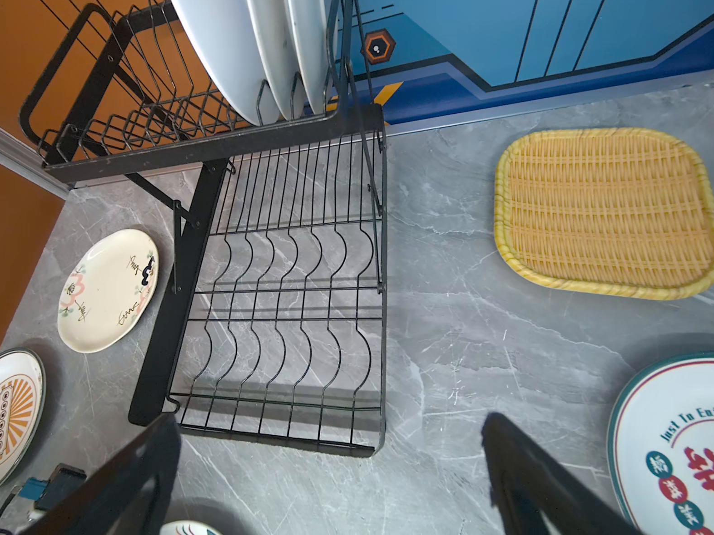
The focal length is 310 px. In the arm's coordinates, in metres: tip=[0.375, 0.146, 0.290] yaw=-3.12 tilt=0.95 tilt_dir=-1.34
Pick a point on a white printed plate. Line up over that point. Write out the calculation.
White printed plate: pixel (693, 418)
Where the gripper would land: (404, 422)
Error right in the picture ~ 0.252 m
Error up in the picture ~ 0.006 m
Picture right, in the arm's axes = (cos(yaw), sin(yaw)) = (cos(-3.12), sin(-3.12)) = (-1.000, -0.022)
Picture up, in the arm's axes = (-sin(yaw), cos(yaw)) = (0.022, -1.000)
Move = error right * picture right + error up * picture up = 0.252 * (-1.000, -0.022) + 0.006 * (0.022, -1.000) = (-0.252, -0.012) m
Target = tip + move = (0.375, 0.146) + (-0.252, -0.012) = (0.123, 0.134) m
Distance to move = sqrt((-0.252)**2 + (-0.012)**2) = 0.252 m
Lined up to begin with (within 0.02 m)? 0.252 >= 0.02, so no
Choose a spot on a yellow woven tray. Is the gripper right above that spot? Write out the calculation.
Yellow woven tray: pixel (608, 223)
Where the gripper would land: (404, 422)
Error right in the picture ~ 0.248 m
Error up in the picture ~ 0.192 m
Picture right, in the arm's axes = (cos(yaw), sin(yaw)) = (cos(-3.12), sin(-3.12)) = (-1.000, -0.022)
Picture up, in the arm's axes = (-sin(yaw), cos(yaw)) = (0.022, -1.000)
Move = error right * picture right + error up * picture up = 0.248 * (-1.000, -0.022) + 0.192 * (0.022, -1.000) = (-0.244, -0.197) m
Target = tip + move = (0.375, 0.146) + (-0.244, -0.197) = (0.131, -0.051) m
Distance to move = sqrt((-0.244)**2 + (-0.197)**2) = 0.314 m
Lined up (within 0.02 m)? 0.314 >= 0.02, so no
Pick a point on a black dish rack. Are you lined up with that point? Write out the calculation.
Black dish rack: pixel (266, 356)
Where the gripper would land: (404, 422)
Error right in the picture ~ -0.173 m
Error up in the picture ~ 0.073 m
Picture right, in the arm's axes = (cos(yaw), sin(yaw)) = (cos(-3.12), sin(-3.12)) = (-1.000, -0.022)
Picture up, in the arm's axes = (-sin(yaw), cos(yaw)) = (0.022, -1.000)
Move = error right * picture right + error up * picture up = -0.173 * (-1.000, -0.022) + 0.073 * (0.022, -1.000) = (0.175, -0.069) m
Target = tip + move = (0.375, 0.146) + (0.175, -0.069) = (0.550, 0.077) m
Distance to move = sqrt(0.175**2 + (-0.069)**2) = 0.188 m
Lined up (within 0.02 m)? 0.188 >= 0.02, so no
